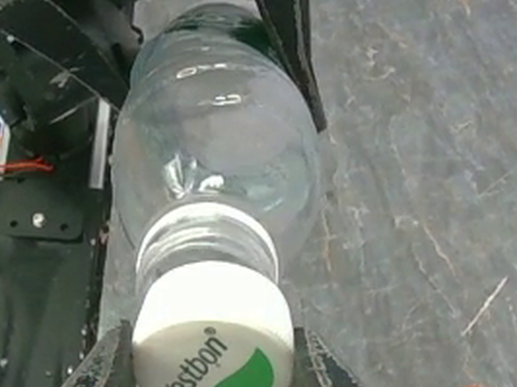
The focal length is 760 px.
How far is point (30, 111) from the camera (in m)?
0.529
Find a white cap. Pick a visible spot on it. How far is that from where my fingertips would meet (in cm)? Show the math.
Where the fingertips would meet: pixel (217, 353), depth ~ 14.9 cm
White cap: pixel (212, 337), depth ~ 13.2 cm
Ahead = object depth - fingertip depth = 13.2 - 14.9 = -1.7 cm
Right of the fingertips ~ -0.1 cm
Down from the fingertips ~ -0.5 cm
Total distance = sqrt(ahead**2 + right**2 + down**2) = sqrt((-1.7)**2 + (-0.1)**2 + (-0.5)**2) = 1.8 cm
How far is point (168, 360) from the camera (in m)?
0.135
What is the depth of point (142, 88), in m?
0.222
